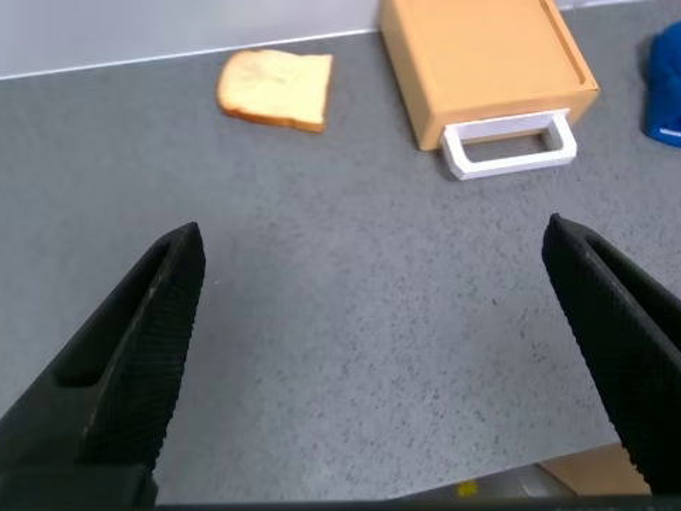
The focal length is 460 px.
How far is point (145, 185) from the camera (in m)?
0.523
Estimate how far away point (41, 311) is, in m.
0.464
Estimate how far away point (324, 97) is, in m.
0.555
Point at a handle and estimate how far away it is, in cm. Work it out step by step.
Location: (549, 121)
Endpoints: (444, 154), (572, 135)
Size in the image = sqrt((572 - 444)**2 + (154 - 135)**2) = 129 px
True size ~ 15.0 cm
Depth = focal length * true size / size in the image = 460 * 15.0 / 129 = 53.5 cm
